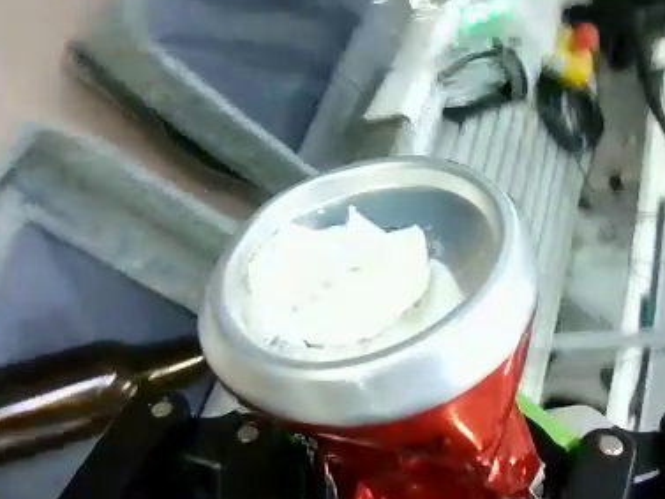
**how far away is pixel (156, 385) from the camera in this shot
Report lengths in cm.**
37.5 cm

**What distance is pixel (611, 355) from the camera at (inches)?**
32.8 in

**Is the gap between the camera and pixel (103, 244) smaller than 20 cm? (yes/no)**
No

